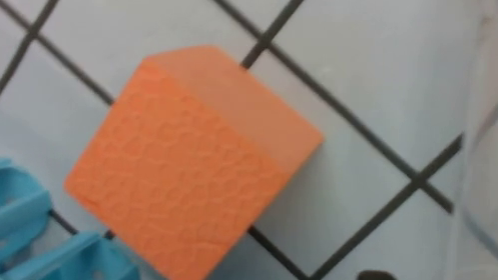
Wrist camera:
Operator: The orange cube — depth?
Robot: 12.4 centimetres
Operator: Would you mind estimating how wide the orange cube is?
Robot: 3.7 centimetres
